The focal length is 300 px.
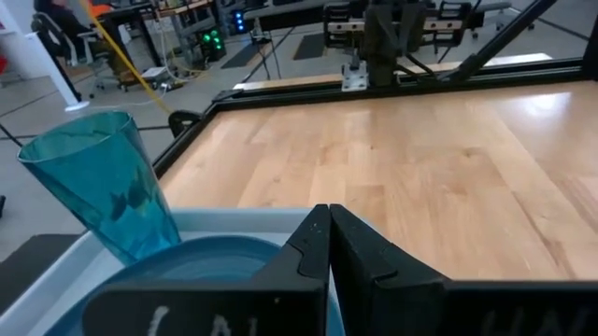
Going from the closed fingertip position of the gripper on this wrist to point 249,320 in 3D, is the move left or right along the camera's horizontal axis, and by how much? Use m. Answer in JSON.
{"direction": "left", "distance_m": 0.016}

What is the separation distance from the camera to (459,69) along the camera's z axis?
0.563 m

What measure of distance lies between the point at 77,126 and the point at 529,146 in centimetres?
54.2

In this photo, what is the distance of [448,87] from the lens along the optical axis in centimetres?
58.0

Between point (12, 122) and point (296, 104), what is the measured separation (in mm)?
4693

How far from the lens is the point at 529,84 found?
549 millimetres

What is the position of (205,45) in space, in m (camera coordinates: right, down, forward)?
(-1.511, -1.975, 4.721)

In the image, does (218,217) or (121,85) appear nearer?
(218,217)

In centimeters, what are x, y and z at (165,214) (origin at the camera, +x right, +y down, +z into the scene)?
(-14.5, 4.6, 32.2)

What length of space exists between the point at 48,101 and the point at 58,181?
17.649 ft

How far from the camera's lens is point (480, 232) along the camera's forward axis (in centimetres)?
30.4

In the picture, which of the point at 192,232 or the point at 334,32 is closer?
the point at 192,232

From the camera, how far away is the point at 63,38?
367.3 centimetres

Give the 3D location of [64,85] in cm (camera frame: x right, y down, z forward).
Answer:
(-296.9, -107.1, 373.7)

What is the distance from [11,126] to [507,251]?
4977 millimetres

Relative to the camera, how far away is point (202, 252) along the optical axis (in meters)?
0.307

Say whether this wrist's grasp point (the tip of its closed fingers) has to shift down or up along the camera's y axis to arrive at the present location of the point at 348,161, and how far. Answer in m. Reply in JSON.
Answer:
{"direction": "up", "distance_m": 0.034}

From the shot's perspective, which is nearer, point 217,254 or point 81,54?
point 217,254

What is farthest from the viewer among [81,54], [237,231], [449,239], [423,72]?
[81,54]

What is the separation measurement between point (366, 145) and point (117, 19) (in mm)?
4479

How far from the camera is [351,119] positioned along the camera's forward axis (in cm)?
55.6

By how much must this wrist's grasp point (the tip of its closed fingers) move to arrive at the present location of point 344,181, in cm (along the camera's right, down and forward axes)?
(4.8, -0.5, 30.1)

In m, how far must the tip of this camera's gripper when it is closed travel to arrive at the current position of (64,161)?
0.229

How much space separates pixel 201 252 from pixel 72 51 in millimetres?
4752

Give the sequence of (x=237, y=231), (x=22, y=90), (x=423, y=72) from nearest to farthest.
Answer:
(x=237, y=231) < (x=423, y=72) < (x=22, y=90)

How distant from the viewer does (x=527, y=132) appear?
0.434 metres

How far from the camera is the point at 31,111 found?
13.012 feet
